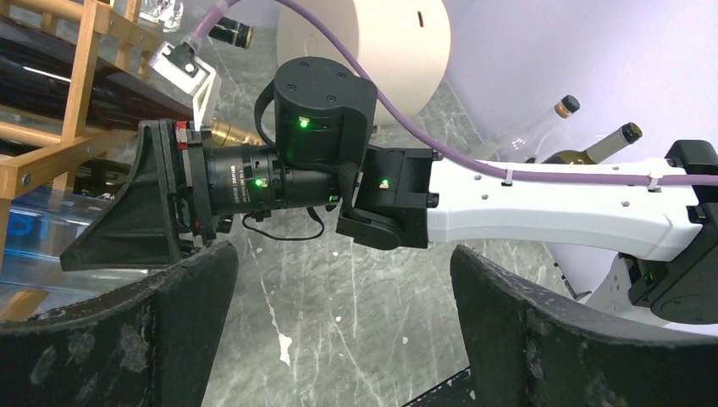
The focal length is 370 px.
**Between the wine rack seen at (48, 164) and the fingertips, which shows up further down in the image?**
the fingertips

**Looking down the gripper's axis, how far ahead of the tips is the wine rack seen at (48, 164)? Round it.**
roughly 9 centimeters

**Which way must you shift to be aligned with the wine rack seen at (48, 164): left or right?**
left

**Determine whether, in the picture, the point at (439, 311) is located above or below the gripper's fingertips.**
below

